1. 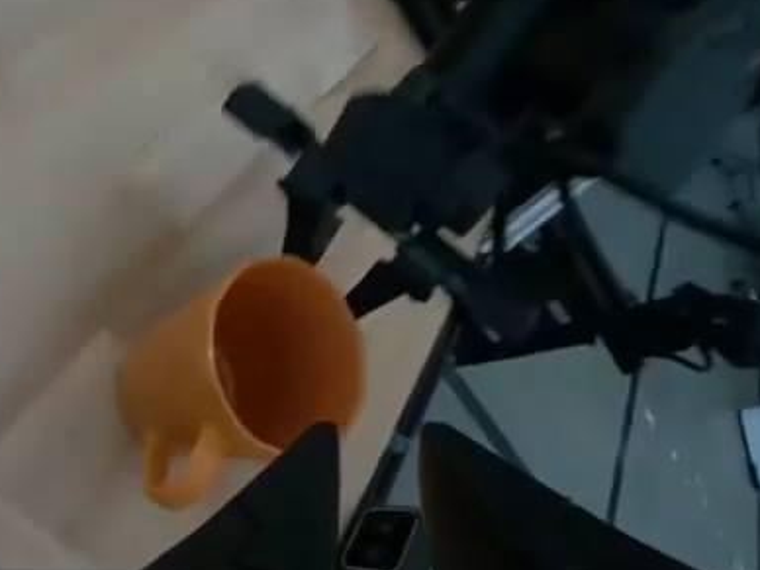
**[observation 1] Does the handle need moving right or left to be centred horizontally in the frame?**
right

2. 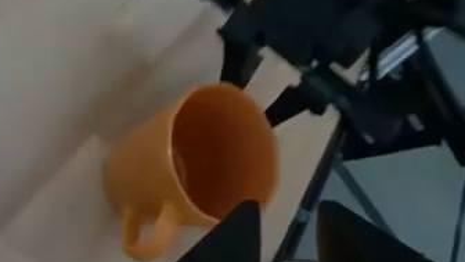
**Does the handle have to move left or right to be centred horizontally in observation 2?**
right

